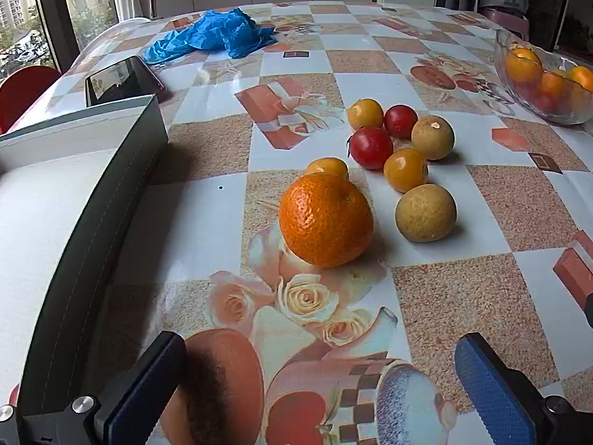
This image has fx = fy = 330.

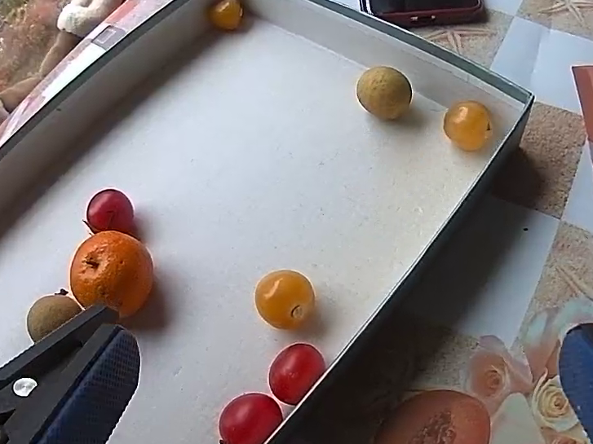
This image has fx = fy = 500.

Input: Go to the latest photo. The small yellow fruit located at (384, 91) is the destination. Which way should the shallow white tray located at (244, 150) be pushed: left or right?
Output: right
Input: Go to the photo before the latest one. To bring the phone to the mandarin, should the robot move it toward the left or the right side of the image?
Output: right
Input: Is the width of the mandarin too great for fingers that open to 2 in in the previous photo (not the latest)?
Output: Nope.
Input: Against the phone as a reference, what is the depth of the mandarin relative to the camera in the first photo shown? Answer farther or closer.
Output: closer
